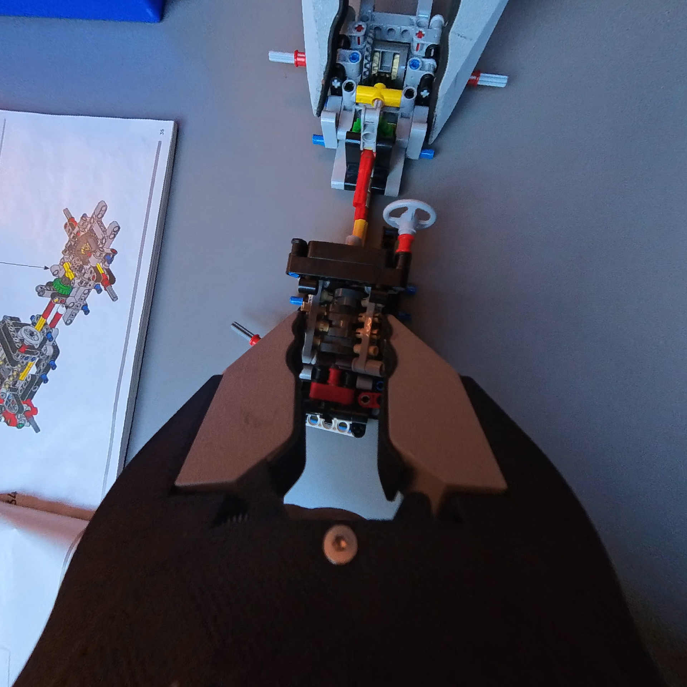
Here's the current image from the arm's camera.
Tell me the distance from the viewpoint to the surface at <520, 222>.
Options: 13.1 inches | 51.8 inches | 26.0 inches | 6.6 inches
6.6 inches

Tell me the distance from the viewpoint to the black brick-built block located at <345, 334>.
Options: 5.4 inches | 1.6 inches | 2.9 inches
5.4 inches

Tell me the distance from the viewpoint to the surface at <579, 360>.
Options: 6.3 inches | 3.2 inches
6.3 inches

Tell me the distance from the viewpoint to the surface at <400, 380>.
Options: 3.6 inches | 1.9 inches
3.6 inches

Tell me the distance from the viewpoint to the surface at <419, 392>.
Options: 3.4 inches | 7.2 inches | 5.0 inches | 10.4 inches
3.4 inches

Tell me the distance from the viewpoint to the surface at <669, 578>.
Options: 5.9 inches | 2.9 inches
5.9 inches

